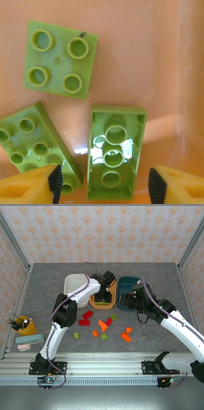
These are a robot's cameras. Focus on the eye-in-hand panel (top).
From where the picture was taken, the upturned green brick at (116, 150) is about 10.6 centimetres away.
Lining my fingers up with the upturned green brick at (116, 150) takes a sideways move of 0.7 centimetres right.
